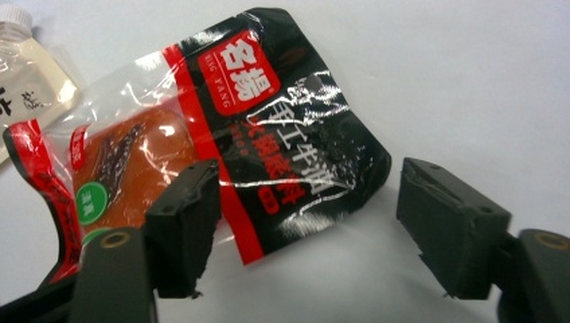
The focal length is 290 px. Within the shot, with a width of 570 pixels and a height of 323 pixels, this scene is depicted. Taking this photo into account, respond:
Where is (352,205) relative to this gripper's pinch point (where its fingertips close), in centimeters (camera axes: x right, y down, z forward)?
(1.9, 1.1, 0.5)

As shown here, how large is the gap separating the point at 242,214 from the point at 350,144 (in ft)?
0.15

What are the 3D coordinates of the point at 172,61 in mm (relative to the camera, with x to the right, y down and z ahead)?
(-57, -51, 150)

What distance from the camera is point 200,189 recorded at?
7.8cm

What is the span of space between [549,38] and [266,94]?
12.2cm

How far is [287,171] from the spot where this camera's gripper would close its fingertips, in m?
0.01

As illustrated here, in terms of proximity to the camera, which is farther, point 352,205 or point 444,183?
point 352,205

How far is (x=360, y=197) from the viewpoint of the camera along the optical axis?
115mm

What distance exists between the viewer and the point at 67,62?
0.19m

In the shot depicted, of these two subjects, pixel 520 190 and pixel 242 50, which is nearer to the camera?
pixel 520 190

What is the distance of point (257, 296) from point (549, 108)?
0.461 ft

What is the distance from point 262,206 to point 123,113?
0.10 meters

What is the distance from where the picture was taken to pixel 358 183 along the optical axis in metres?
0.10

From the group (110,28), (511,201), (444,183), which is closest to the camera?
(444,183)

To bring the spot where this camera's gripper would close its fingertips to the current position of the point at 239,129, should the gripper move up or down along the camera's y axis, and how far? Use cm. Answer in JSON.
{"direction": "up", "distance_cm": 2.0}

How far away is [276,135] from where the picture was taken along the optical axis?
12.6cm

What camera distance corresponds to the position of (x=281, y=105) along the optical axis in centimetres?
13.0

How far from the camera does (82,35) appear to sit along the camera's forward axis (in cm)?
19.2

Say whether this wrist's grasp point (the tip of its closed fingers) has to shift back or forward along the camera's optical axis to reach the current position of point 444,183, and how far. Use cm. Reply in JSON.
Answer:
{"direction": "back", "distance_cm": 3.5}

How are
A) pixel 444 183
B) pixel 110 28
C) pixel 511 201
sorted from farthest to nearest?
1. pixel 110 28
2. pixel 511 201
3. pixel 444 183

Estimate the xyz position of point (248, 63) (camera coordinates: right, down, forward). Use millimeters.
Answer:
(-17, -45, 136)

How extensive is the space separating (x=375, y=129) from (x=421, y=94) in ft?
0.08

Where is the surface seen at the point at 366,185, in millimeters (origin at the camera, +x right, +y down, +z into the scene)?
(28, 8, 101)

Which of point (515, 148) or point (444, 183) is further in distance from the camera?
point (515, 148)

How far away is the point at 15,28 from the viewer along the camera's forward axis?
0.19 m

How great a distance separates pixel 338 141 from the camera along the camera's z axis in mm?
102

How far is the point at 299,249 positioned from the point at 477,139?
8.6 cm
